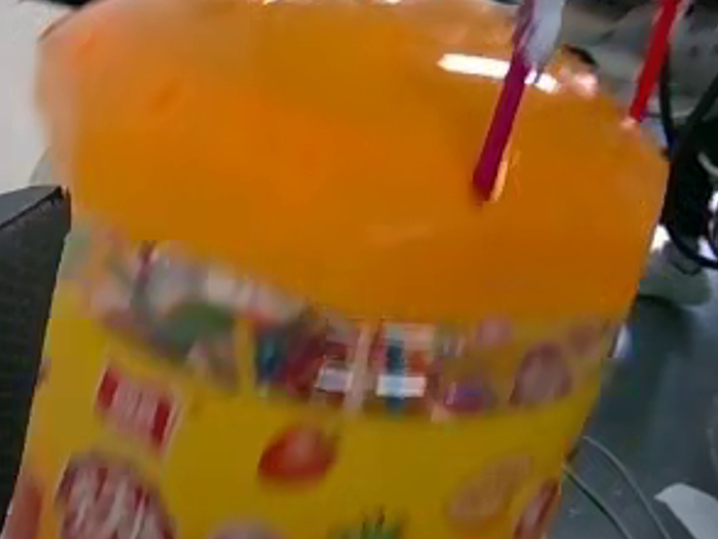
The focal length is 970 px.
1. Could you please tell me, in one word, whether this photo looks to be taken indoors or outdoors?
Indoors
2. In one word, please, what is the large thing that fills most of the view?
Container
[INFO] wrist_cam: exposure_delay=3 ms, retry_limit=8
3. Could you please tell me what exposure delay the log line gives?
3 ms
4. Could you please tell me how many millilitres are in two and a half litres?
2,500 millilitres
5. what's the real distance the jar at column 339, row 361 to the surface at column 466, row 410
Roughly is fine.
I get 25 mm.
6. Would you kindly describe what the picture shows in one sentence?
A blurry close-up shows a large container with a smooth orange top and a yellow side printed with fruit, with thin purple and red sticks near the top and cables in the background.
